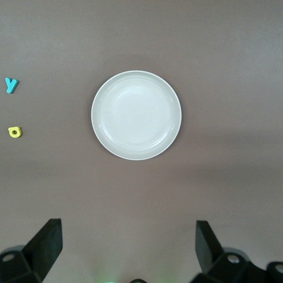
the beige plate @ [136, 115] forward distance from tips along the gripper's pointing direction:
14.5 in
